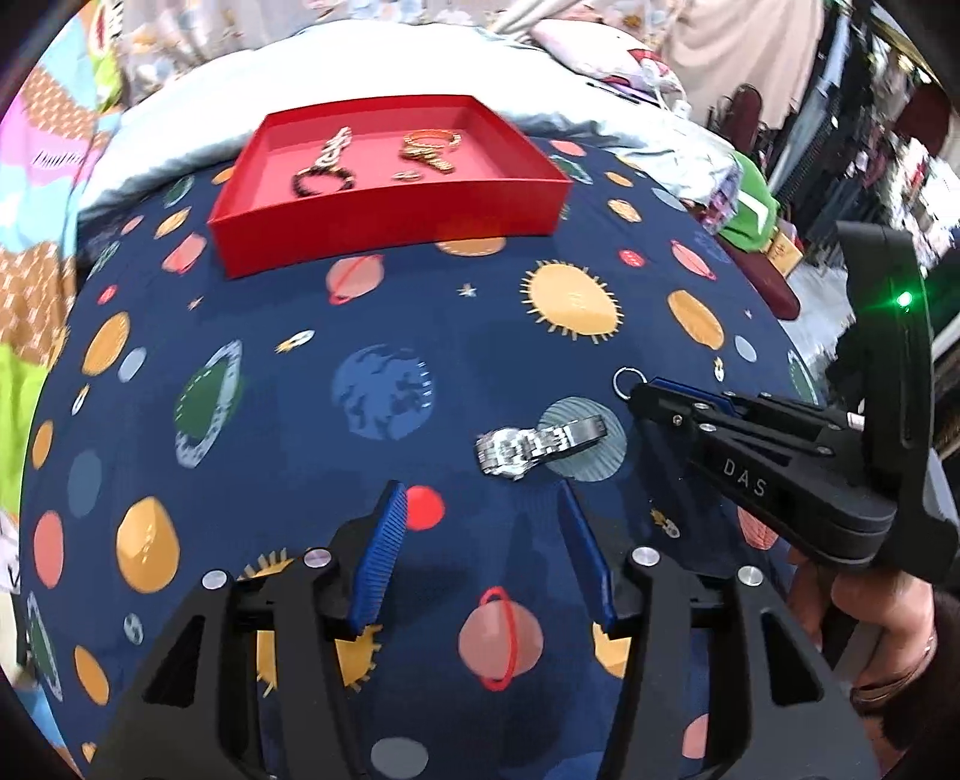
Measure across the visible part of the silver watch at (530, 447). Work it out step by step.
True size ~ 6.4 cm
Opposite edges: (478, 463), (606, 426)
Size in the image = sqrt((606 - 478)**2 + (463 - 426)**2) = 133 px
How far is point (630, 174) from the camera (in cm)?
38.9
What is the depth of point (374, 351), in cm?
18.9
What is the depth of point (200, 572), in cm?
11.6
